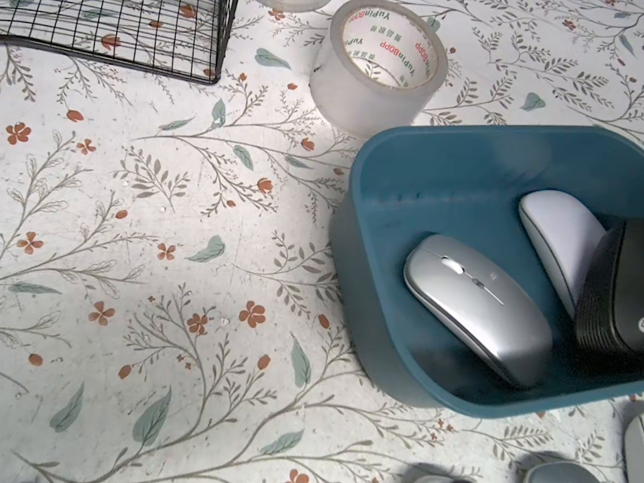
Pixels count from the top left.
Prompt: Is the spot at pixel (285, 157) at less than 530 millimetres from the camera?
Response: yes

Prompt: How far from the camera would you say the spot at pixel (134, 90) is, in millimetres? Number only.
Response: 294

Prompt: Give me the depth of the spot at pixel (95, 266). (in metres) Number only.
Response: 0.231

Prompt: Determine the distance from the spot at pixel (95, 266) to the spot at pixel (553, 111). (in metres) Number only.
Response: 0.435

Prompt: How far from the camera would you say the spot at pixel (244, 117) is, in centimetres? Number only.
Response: 32.0

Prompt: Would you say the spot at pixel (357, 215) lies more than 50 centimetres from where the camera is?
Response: no

